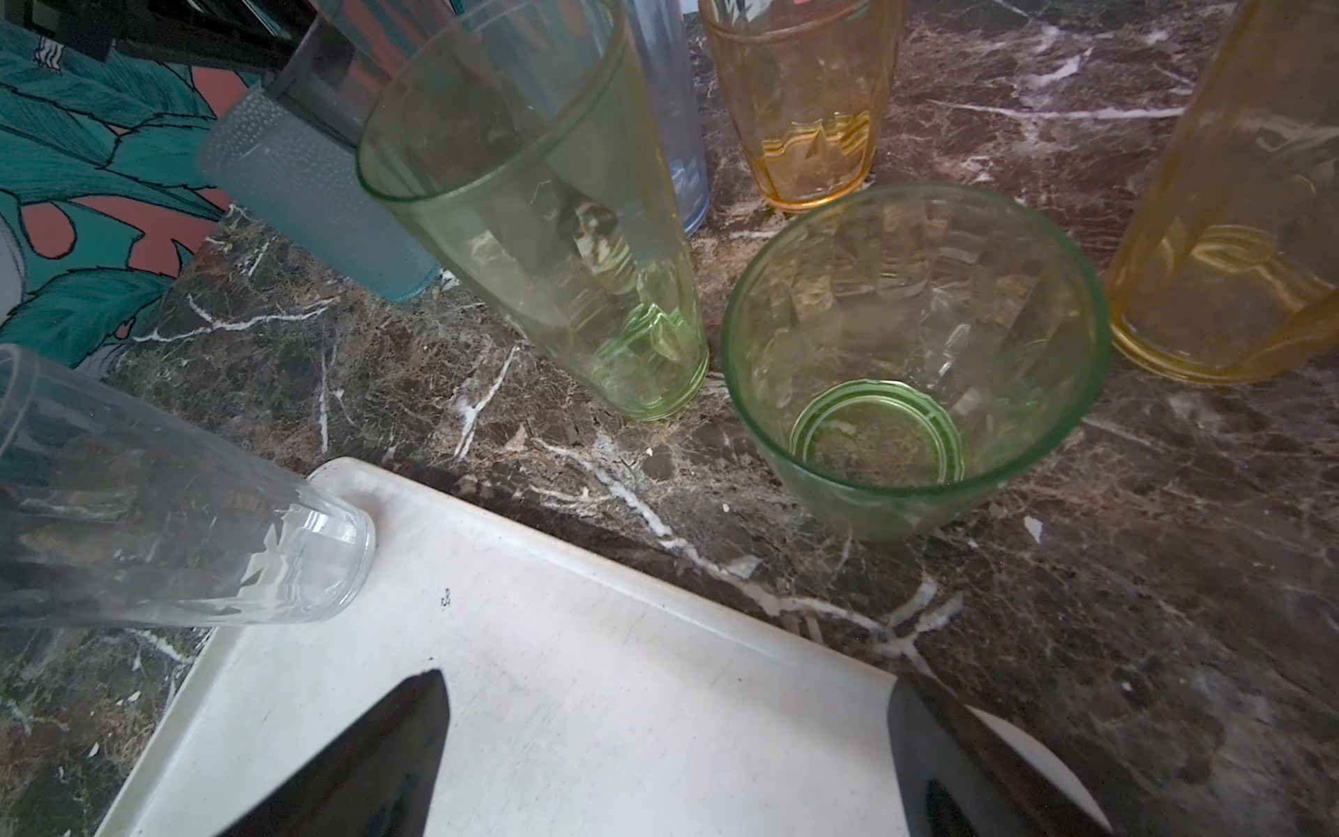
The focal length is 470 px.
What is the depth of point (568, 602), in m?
0.208
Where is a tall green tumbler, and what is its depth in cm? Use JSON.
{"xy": [574, 213], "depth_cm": 12.4}
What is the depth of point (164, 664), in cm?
27.7
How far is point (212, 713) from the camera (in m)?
0.247
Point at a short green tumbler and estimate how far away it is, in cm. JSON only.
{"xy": [913, 373], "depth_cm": 18.5}
